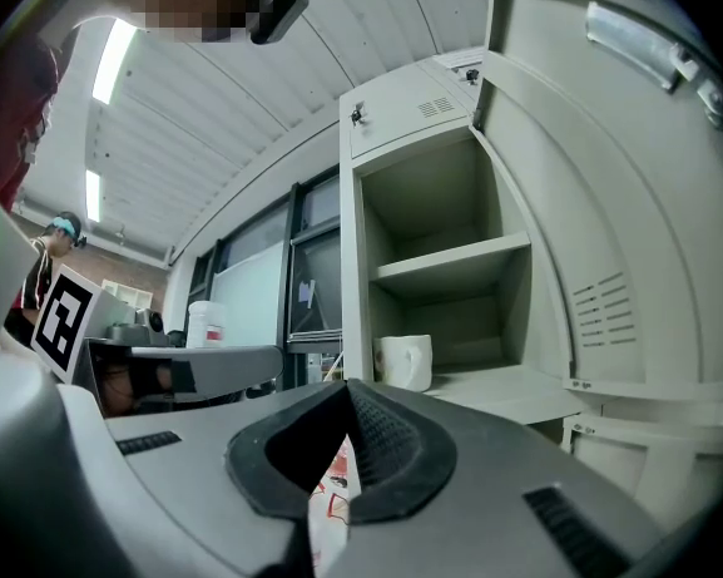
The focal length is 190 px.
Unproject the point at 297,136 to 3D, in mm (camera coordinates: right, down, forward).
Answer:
(-567, -1403, 1382)

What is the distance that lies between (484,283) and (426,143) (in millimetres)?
359

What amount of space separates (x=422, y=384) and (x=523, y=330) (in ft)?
0.785

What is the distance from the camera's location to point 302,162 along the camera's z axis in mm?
1509

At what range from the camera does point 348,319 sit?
272 millimetres

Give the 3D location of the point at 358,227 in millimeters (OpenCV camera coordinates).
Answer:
(-4, -106, 315)

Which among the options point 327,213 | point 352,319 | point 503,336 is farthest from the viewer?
point 327,213

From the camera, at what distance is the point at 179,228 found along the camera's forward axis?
7.736ft

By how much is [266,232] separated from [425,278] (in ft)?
6.796

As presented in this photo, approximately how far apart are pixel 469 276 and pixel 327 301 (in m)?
1.148

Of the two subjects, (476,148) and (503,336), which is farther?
(503,336)

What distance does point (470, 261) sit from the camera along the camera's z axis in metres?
0.285

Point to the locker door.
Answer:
[622, 193]

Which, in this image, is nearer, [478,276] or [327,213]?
[478,276]

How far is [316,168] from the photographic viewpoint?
159.4 centimetres

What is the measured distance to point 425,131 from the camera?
0.961 ft

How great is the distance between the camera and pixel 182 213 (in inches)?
81.76

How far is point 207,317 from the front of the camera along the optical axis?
104.3cm
